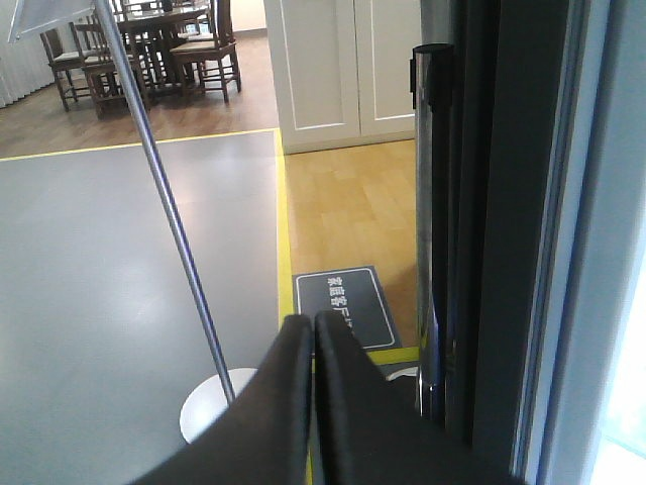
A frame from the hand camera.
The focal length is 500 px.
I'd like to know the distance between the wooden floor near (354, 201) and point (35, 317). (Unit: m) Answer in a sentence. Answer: They're about 1.4 m apart.
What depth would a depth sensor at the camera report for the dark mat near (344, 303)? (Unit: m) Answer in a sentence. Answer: It's about 1.7 m away.
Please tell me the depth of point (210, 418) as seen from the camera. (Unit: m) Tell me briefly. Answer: Estimated at 1.2 m.
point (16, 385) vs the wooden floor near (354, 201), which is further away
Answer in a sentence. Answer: The wooden floor near (354, 201) is farther.
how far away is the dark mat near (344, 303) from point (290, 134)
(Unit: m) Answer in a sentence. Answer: I'd say 1.6 m.
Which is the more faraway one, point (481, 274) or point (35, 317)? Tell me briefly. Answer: Point (35, 317), I'd say.
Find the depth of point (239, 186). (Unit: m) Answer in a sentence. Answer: It's about 2.6 m away.
